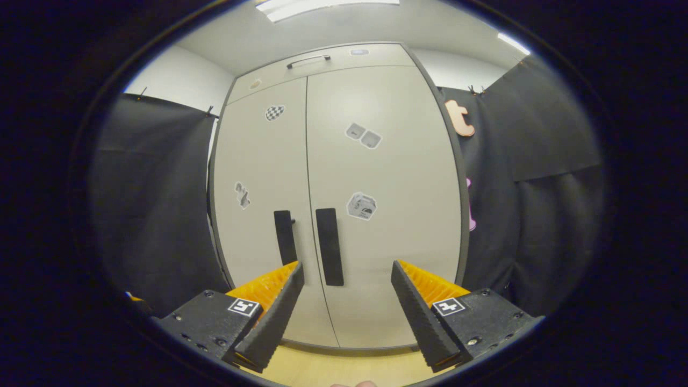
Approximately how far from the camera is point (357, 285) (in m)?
0.282

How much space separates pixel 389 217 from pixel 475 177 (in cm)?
77.8

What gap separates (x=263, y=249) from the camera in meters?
0.312

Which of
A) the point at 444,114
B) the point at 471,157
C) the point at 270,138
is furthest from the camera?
the point at 471,157

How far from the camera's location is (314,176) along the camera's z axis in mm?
293

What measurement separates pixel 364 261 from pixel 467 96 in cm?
125.7

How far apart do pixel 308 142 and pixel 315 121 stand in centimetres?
5.1

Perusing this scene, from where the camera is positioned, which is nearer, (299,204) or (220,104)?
(299,204)

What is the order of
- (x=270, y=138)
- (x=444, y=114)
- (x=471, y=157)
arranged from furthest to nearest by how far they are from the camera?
1. (x=471, y=157)
2. (x=270, y=138)
3. (x=444, y=114)

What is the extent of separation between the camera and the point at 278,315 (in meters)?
0.075

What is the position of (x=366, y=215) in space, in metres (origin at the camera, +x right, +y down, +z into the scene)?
(0.035, 0.033, 0.277)

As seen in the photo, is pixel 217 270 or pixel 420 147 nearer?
pixel 420 147

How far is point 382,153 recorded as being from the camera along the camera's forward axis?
27.3 cm

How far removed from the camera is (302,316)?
30.5 cm

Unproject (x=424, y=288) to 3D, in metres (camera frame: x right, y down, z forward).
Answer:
(0.056, 0.073, 0.097)

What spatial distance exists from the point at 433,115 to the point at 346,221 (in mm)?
271

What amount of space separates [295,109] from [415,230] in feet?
1.134

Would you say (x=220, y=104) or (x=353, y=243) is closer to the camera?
(x=353, y=243)

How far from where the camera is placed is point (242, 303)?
6.5cm

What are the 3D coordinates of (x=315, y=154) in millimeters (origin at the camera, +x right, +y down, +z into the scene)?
(-53, -86, 293)

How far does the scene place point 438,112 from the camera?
25.1cm

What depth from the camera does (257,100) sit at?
1.047ft

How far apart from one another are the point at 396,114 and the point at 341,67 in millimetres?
197
